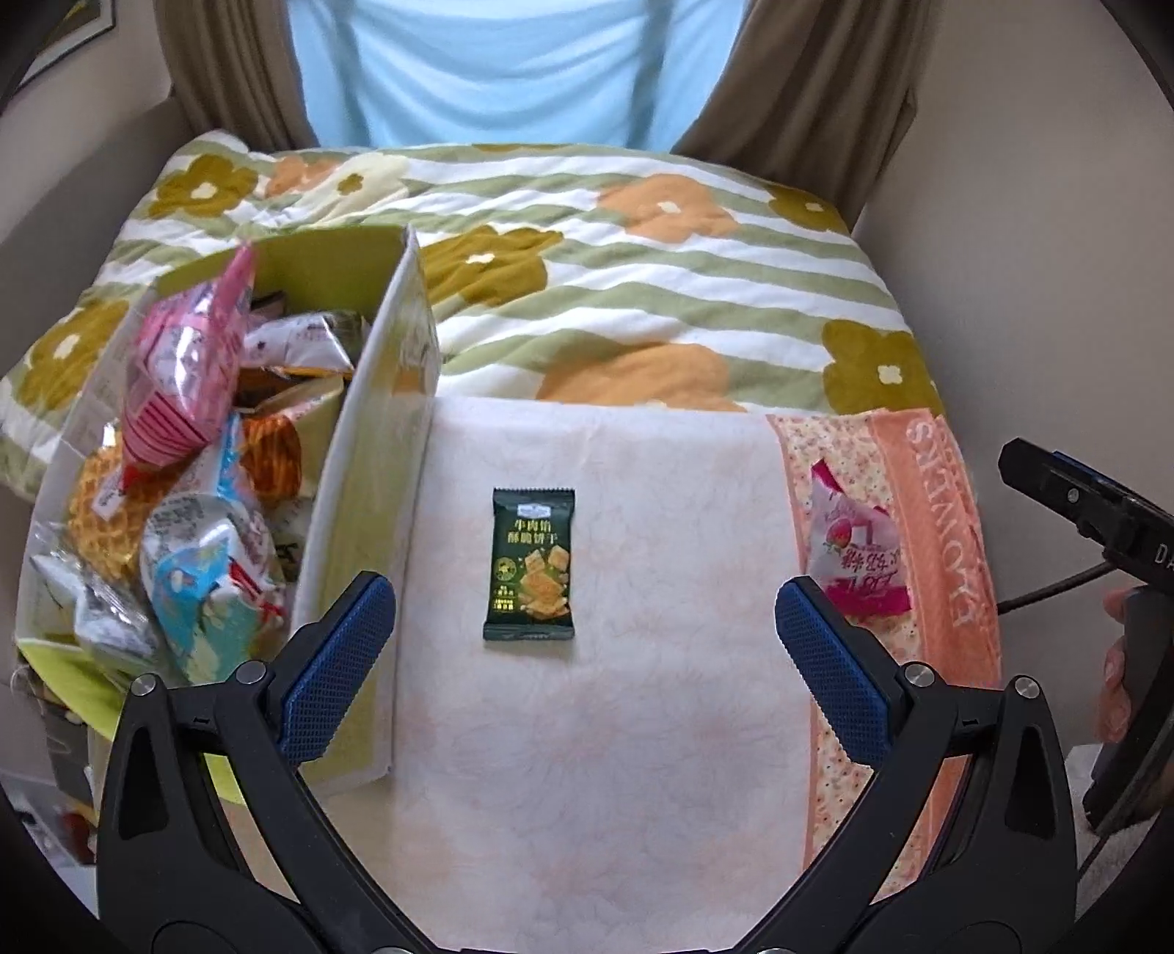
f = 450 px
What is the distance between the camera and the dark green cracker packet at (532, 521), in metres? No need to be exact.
0.27 metres
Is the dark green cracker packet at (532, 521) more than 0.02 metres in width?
yes
